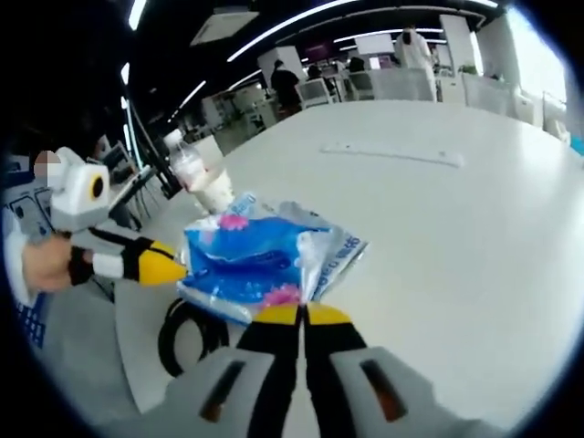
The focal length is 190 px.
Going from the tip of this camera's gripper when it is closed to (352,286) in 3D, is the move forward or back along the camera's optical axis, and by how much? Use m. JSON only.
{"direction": "forward", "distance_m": 0.032}

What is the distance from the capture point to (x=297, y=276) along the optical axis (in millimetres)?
137

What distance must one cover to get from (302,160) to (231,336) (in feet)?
1.16

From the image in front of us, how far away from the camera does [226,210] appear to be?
0.28 metres

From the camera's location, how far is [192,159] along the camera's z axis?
27.7 centimetres

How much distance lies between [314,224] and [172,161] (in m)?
0.27

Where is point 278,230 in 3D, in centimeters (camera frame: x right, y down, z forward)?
(-1.8, 1.0, 17.1)

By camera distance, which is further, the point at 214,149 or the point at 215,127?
the point at 215,127

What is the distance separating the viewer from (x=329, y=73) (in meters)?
2.57

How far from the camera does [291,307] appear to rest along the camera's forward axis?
0.350 ft

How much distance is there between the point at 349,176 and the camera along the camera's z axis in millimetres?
291

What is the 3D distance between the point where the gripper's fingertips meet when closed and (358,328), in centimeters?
4.8

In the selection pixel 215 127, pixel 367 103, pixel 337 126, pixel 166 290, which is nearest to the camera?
pixel 166 290

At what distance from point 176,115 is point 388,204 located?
586.0 cm

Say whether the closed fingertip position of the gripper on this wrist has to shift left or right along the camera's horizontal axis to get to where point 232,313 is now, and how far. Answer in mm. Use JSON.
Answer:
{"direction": "left", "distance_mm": 65}

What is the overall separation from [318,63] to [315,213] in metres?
3.54

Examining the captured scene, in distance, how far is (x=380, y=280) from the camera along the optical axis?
15.3cm

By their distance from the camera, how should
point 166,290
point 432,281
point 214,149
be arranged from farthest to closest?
point 214,149 → point 166,290 → point 432,281

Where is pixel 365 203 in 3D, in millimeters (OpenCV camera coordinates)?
(85, -20, 233)

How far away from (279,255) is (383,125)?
18.26 inches

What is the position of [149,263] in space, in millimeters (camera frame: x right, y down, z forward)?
(-134, 39, 129)

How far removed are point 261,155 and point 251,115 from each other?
4.36 metres

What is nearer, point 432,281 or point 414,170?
point 432,281

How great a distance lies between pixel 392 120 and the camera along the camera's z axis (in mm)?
445

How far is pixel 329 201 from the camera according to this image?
0.856 ft

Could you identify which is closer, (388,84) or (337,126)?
(337,126)

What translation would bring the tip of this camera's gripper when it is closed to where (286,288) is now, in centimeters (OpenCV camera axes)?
(-2.1, -0.4, 0.8)
